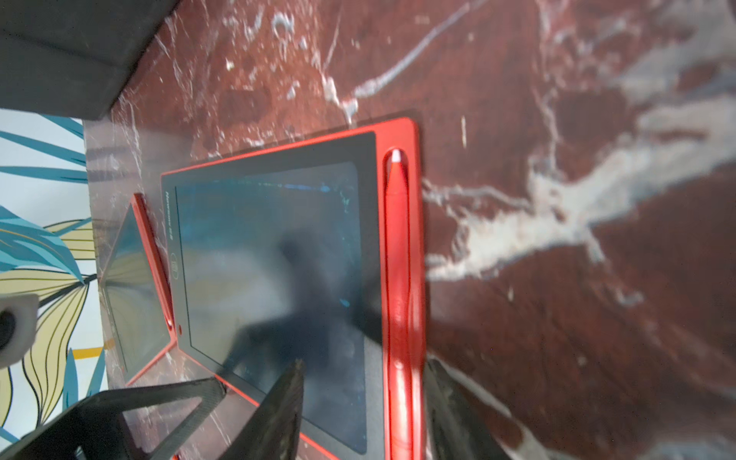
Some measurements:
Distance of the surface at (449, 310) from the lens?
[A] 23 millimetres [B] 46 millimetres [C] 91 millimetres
C
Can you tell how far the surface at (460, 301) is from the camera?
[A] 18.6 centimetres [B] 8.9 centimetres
B
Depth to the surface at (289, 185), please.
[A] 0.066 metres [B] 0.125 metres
B
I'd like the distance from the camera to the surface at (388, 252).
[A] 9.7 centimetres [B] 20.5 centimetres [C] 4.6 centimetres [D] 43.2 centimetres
A
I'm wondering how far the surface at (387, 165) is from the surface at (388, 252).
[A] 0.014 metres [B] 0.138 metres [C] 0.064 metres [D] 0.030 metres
D
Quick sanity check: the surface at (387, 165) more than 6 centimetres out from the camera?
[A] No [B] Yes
B
